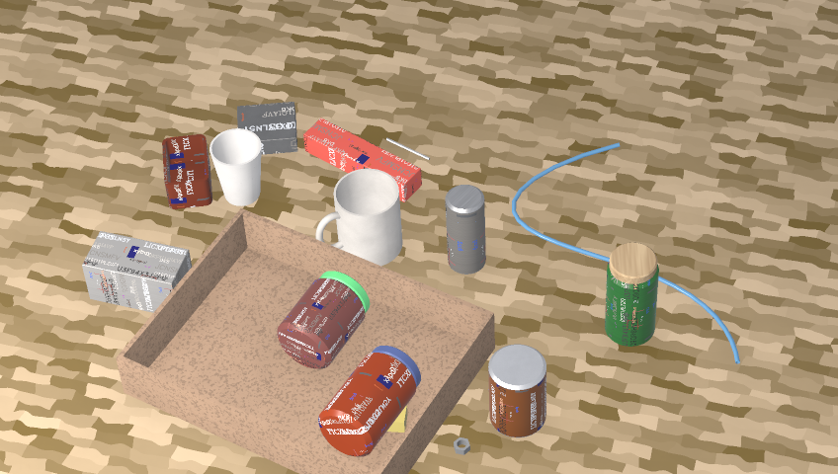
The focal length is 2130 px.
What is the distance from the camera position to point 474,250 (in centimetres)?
291.8

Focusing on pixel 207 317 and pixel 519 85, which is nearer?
pixel 207 317

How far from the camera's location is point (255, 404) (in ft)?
9.247

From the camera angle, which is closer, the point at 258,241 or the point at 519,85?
the point at 258,241

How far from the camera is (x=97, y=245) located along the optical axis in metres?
2.922

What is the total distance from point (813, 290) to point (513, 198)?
17.46 inches

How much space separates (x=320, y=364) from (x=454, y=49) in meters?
0.654

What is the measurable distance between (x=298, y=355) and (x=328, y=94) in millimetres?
523

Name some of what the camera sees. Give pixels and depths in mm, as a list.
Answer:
- jar (323,320): 2805 mm
- cup (238,165): 2982 mm

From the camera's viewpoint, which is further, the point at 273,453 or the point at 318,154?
the point at 318,154

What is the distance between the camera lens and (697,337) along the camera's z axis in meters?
2.868

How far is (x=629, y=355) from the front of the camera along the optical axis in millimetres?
2851

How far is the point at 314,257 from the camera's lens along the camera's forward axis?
2932mm

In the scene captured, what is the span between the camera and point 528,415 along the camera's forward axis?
273.1 cm

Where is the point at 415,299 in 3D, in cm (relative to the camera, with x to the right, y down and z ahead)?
(-0.5, 8.5, 287.5)

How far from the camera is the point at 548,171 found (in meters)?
3.075

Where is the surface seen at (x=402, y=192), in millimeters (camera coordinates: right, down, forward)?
(-23, -64, 3036)

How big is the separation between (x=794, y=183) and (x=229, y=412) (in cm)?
89.3
